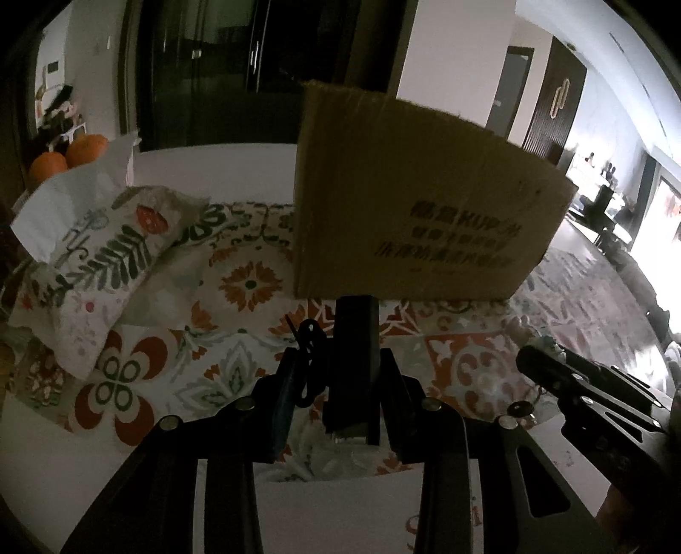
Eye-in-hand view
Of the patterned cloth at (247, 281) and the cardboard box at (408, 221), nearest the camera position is the cardboard box.
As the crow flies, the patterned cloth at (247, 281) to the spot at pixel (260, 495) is 16 cm.
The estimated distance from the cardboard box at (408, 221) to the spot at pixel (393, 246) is 2 cm.
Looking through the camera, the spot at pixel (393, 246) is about 17 cm away.
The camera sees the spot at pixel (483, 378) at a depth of 18 cm.
